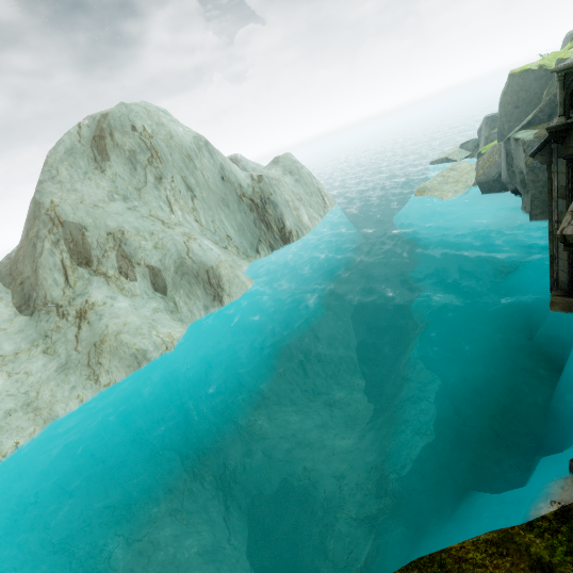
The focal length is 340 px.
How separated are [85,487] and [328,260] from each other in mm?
22469

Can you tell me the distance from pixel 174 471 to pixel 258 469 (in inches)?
152

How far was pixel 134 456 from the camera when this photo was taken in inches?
604

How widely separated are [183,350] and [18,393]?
750cm

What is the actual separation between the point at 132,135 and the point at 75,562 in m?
23.9

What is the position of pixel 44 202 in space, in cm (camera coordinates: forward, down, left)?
(2113, -507, 1471)

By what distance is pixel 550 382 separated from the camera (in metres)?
12.8

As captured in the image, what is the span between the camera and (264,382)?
1947cm

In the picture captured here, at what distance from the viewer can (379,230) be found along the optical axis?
6382 cm

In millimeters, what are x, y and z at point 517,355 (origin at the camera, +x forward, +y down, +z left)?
(14669, 3014, -10109)

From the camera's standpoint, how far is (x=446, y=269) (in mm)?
23497

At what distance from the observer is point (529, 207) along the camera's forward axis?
1779cm

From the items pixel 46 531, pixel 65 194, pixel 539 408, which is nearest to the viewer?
pixel 539 408

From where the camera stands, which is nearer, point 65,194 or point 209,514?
point 209,514

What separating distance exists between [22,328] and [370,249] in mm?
30355

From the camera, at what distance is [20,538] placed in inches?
487

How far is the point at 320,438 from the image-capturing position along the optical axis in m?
16.9

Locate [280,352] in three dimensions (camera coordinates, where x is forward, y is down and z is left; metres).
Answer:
(22.10, 4.27, 0.36)

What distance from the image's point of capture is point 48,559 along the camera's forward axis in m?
12.2

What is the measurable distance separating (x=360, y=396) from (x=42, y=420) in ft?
55.4

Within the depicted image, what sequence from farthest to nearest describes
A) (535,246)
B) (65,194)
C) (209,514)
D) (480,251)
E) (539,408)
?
1. (480,251)
2. (65,194)
3. (535,246)
4. (209,514)
5. (539,408)

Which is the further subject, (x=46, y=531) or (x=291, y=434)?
(x=291, y=434)

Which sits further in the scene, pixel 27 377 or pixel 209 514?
pixel 27 377
